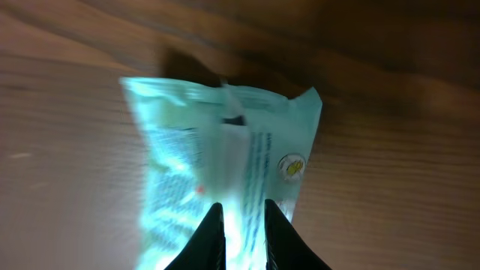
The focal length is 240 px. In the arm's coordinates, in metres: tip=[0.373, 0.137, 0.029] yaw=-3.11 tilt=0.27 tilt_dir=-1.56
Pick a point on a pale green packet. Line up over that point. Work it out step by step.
Pale green packet: at (197, 145)
Spot straight below the gripper: (237, 200)
Error right in the image ≈ -0.018 m
Error up in the image ≈ 0.026 m
Image right, in the arm's axes = (cos(yaw), sin(yaw)) = (cos(-3.11), sin(-3.11)) = (-1.000, -0.032)
Image up, in the arm's axes = (-sin(yaw), cos(yaw)) = (0.032, -1.000)
Move = error right × image right + error up × image up = -0.018 × (-1.000, -0.032) + 0.026 × (0.032, -1.000) = (0.019, -0.025) m
New position = tip + move = (0.373, 0.137) + (0.019, -0.025) = (0.392, 0.112) m
Distance to move = √(0.019² + (-0.025)²) = 0.031 m
Lined up before moving (within 0.02 m)? 0.031 ≥ 0.02, so no
